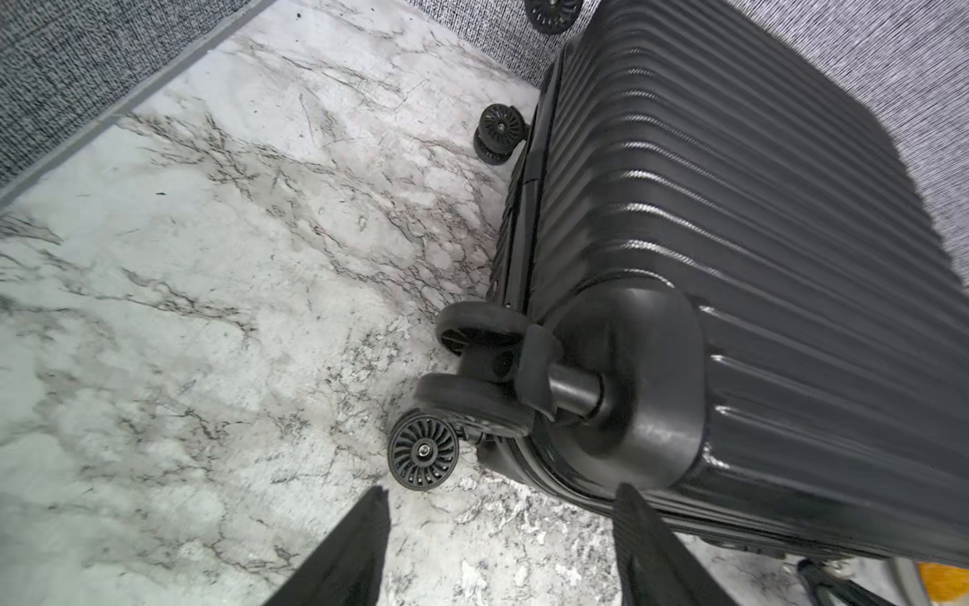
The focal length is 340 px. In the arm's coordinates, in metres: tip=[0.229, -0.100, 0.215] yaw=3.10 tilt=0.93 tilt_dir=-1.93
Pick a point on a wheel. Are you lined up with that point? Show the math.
Wheel: at (422, 447)
Going straight down, the gripper lands at: (397, 476)
Error right in the image ≈ 0.015 m
Error up in the image ≈ 0.020 m
Image right, in the arm's axes = (cos(yaw), sin(yaw)) = (cos(3.10), sin(3.10)) = (-0.999, 0.042)
Image up, in the arm's axes = (-sin(yaw), cos(yaw)) = (-0.042, -0.999)
Move = error right × image right + error up × image up = 0.015 × (-0.999, 0.042) + 0.020 × (-0.042, -0.999) = (-0.016, -0.019) m
Target = tip + move = (0.229, -0.100) + (-0.016, -0.019) = (0.213, -0.119) m
Length of the move = √((-0.016)² + (-0.019)²) = 0.025 m
Lined up (within 0.02 m)? 0.025 ≥ 0.02, so no
